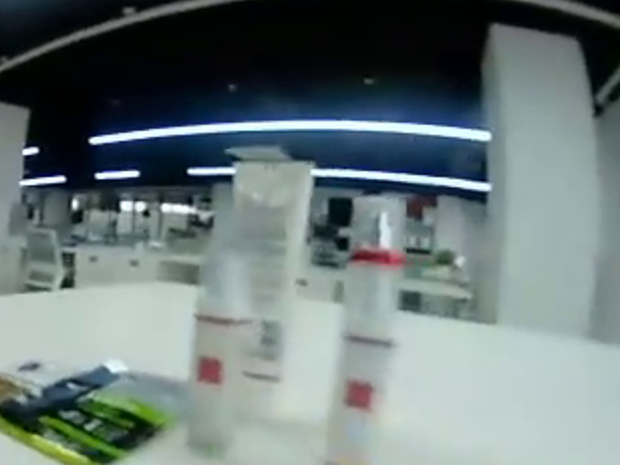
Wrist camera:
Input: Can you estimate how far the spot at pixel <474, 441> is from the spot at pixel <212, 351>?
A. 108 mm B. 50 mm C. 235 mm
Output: C
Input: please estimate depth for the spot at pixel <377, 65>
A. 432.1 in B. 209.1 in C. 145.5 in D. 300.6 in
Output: C
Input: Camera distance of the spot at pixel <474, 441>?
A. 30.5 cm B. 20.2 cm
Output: A
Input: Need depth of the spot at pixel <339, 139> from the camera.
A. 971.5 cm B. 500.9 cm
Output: B
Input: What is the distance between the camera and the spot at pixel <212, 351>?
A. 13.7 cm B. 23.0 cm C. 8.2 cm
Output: B
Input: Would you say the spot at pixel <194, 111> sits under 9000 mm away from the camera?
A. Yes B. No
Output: A
